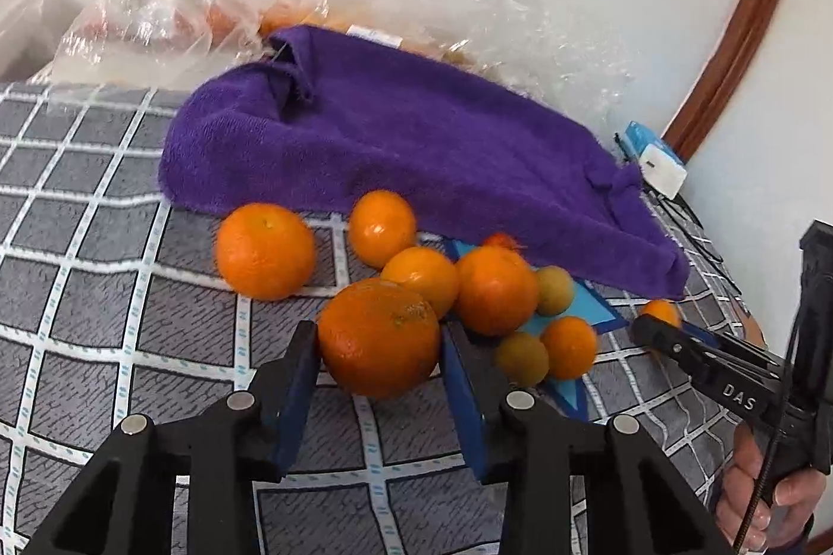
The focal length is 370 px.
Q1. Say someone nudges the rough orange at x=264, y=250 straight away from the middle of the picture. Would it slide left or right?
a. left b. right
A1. a

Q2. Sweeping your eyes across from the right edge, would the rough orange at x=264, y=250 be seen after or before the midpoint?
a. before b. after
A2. b

